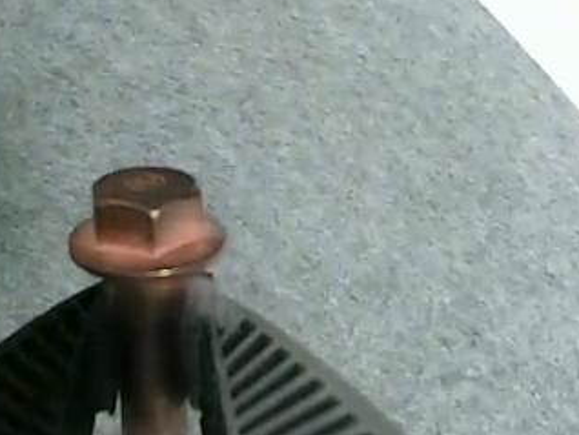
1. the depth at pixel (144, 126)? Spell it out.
Thirty-seven centimetres.
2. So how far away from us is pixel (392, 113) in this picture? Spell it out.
Forty-four centimetres.
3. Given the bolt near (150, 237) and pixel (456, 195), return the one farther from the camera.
Pixel (456, 195).
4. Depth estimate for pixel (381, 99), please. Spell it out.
Forty-five centimetres.
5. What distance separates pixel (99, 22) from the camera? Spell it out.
Thirty-nine centimetres.
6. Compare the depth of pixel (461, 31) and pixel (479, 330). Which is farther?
Pixel (461, 31).
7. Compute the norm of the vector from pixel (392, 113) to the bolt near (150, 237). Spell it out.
Thirty-five centimetres.
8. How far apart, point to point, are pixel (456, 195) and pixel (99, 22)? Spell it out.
Twenty centimetres.
